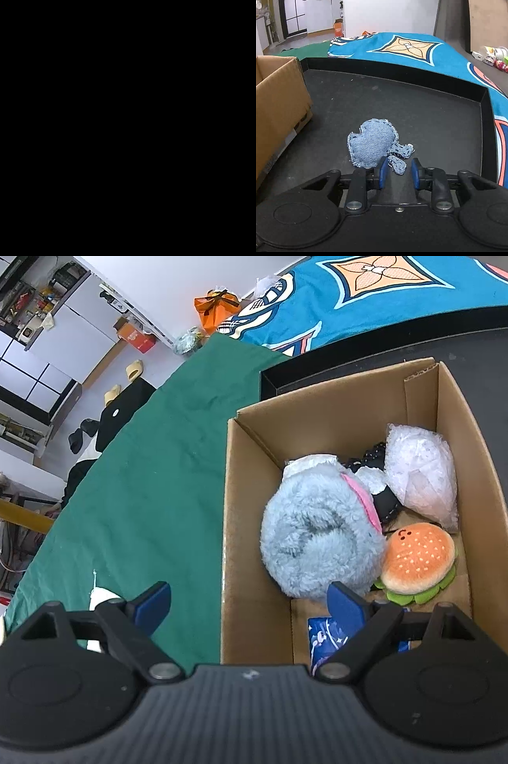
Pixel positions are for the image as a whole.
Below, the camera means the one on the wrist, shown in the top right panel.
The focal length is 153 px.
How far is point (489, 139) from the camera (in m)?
0.167
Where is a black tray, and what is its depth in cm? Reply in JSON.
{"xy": [436, 113], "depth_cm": 21.9}
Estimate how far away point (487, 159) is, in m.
0.155
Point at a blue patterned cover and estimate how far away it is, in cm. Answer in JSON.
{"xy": [409, 45], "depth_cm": 42.0}
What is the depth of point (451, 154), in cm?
17.4
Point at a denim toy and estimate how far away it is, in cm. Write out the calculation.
Pixel: (373, 143)
Edge pixels: (347, 138), (414, 150)
Span in the image = sqrt((414 - 347)**2 + (150 - 138)**2) = 68 px
True span ~ 7.7 cm
Distance = focal length * true span / span in the image = 153 * 7.7 / 68 = 17.3 cm
